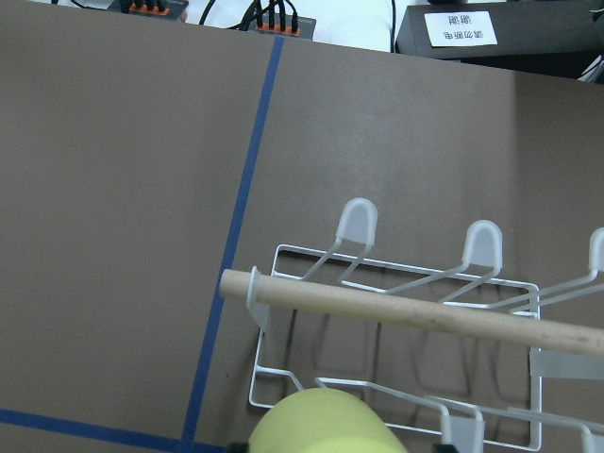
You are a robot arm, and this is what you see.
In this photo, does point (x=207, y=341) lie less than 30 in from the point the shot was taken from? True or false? true
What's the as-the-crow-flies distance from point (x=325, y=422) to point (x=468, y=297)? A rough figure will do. As the crow flies, point (x=325, y=422) to point (x=468, y=297) is 10 in.
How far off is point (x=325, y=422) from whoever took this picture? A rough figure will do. Point (x=325, y=422) is at a depth of 6 in.
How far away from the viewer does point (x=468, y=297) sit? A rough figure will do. The distance between the lens and point (x=468, y=297) is 15 in.
